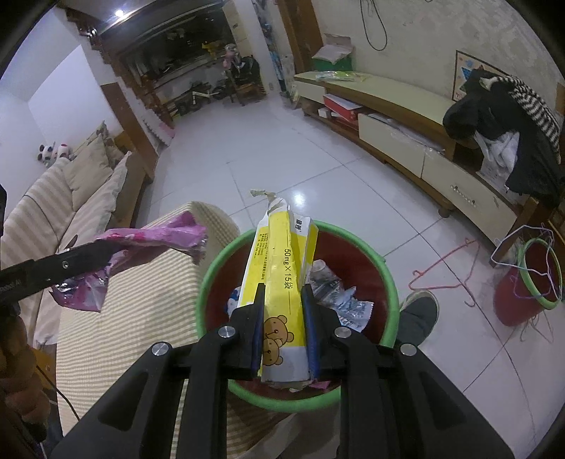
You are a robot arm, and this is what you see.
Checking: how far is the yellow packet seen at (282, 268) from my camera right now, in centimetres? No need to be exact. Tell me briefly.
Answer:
The distance between the lens and the yellow packet seen at (282, 268) is 12 centimetres.
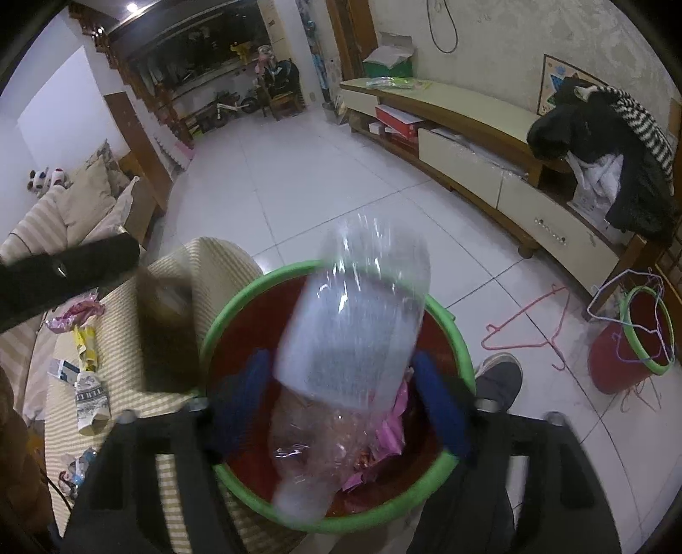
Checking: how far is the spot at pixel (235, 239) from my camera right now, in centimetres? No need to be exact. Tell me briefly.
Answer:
The distance between the lens and the spot at pixel (235, 239) is 115 centimetres.
